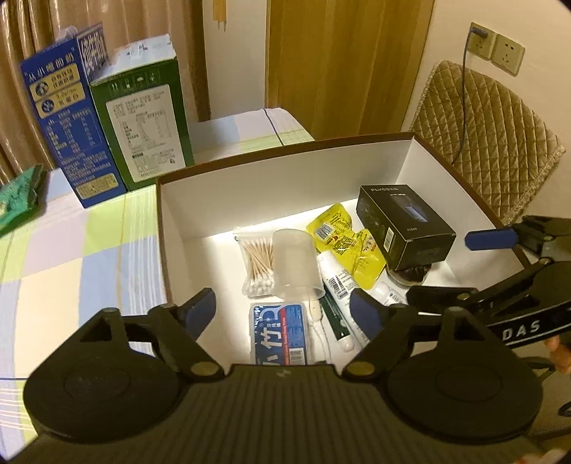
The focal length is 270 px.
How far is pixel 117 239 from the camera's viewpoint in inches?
13.16

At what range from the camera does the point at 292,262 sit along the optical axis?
0.908 ft

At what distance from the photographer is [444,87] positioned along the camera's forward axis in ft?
1.776

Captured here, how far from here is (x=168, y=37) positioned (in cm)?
37.9

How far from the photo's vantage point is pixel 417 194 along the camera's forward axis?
1.171 feet

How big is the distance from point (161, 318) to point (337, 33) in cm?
63.9

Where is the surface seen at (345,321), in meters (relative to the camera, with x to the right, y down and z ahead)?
(0.066, 0.100, 0.271)

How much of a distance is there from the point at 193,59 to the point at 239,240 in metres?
1.163

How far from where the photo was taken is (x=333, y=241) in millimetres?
325

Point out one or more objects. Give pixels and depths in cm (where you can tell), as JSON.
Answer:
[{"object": "black shaver box", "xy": [405, 223], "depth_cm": 27.7}, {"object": "cotton swab bag", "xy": [255, 264], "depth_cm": 29.8}, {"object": "blue milk carton", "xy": [67, 117]}, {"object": "white-lined brown box", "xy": [286, 172], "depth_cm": 30.6}, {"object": "quilted chair", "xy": [489, 142], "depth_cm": 48.2}, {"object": "blue floss case", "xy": [279, 334], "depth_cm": 24.0}]

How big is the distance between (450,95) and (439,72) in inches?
2.96

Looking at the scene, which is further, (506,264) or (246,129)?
(246,129)

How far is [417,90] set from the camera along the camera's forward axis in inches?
26.30

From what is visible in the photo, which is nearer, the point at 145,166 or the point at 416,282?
the point at 416,282

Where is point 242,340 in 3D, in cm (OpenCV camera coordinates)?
(-4.5, 11.8, 26.3)

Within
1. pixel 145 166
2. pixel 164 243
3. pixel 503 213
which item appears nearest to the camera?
pixel 164 243

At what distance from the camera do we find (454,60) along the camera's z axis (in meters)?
0.506

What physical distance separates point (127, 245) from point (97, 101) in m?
0.207
